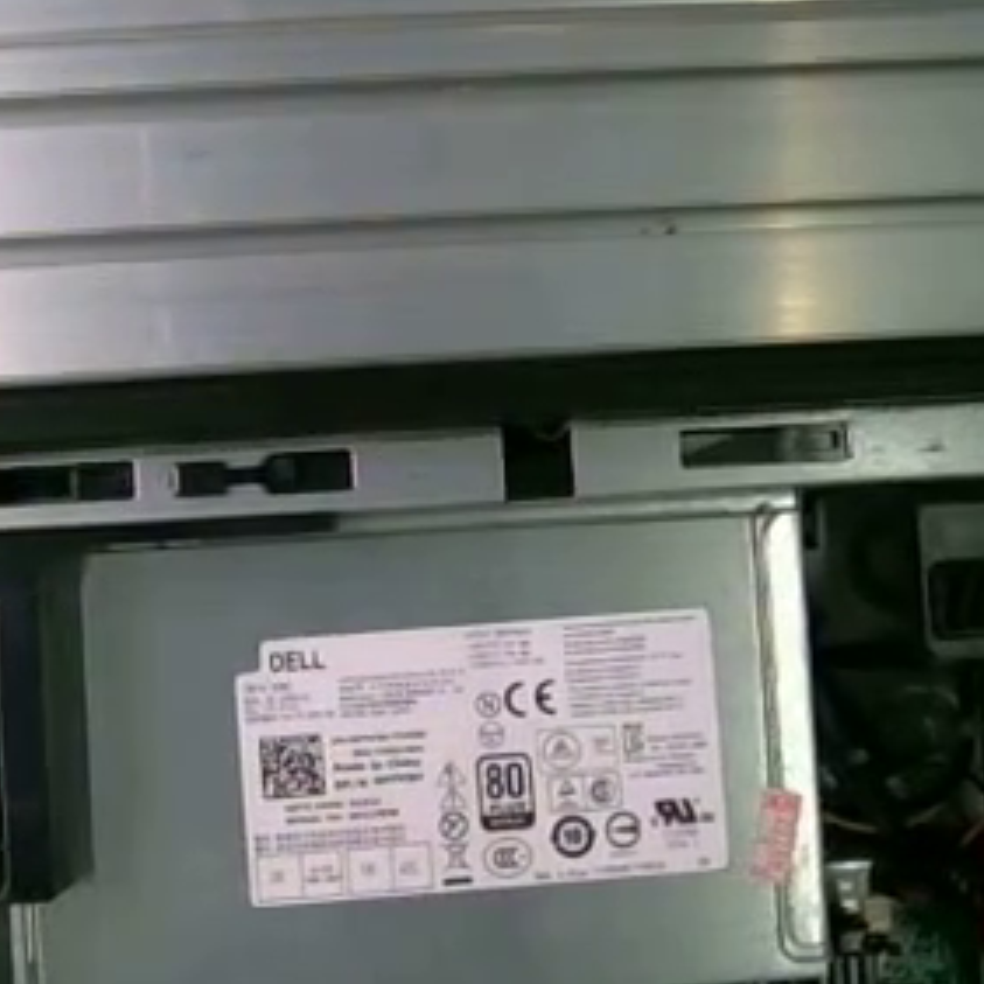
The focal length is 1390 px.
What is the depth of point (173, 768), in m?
0.222
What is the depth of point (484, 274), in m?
0.386
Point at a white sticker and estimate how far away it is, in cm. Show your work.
Position in the image: (492, 754)
Edge pixels: (245, 776), (716, 740)
Size in pixels = sqrt((716 - 245)^2 + (776 - 740)^2) = 472 px
Physical size: about 7.6 cm
Depth = focal length * physical size / size in pixels = 1390 * 7.6 / 472 = 22.4 cm
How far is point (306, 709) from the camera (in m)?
0.223
